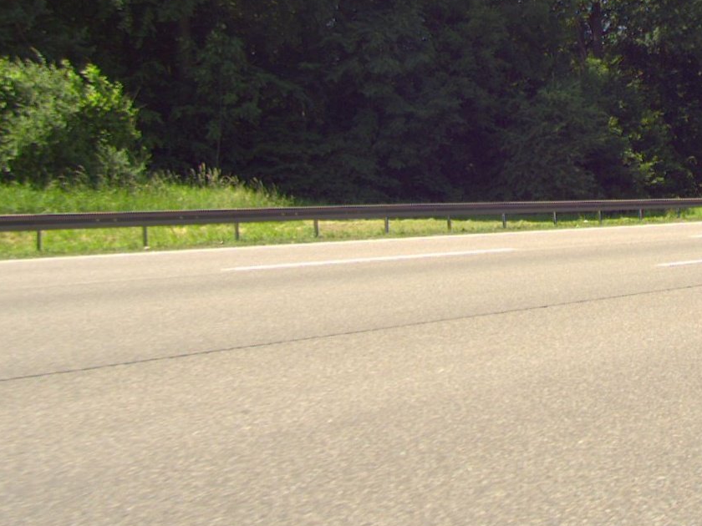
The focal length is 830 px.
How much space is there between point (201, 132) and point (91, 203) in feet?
44.3

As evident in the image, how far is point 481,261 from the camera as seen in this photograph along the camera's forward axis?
13.8m

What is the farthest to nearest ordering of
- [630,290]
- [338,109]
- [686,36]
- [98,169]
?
[686,36]
[338,109]
[98,169]
[630,290]

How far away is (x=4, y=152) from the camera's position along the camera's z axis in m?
21.4

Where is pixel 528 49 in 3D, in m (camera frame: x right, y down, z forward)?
(8.21, -9.50, 37.13)

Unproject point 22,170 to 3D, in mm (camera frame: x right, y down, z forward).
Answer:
(-7827, -2220, 21736)

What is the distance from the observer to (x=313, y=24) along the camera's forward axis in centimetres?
3732

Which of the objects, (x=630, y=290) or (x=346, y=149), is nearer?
(x=630, y=290)

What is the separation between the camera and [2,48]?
1061 inches

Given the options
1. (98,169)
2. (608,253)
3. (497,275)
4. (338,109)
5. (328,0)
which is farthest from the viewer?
(338,109)

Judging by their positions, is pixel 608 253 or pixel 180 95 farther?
pixel 180 95

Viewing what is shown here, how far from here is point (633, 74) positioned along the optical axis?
2062 inches

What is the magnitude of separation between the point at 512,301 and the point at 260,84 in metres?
23.8

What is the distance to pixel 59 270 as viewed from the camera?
13.8 metres

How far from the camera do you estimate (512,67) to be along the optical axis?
38601mm

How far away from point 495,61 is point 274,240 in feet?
66.4

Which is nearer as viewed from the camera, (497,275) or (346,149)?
(497,275)

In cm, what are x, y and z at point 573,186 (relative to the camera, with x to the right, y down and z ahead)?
(961, -311, 3481)

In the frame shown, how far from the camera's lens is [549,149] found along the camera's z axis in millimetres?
34767

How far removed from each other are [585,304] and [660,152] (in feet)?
125

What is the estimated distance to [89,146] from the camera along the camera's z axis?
23532mm

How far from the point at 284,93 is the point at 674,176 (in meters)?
25.6

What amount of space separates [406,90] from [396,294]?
25974 millimetres
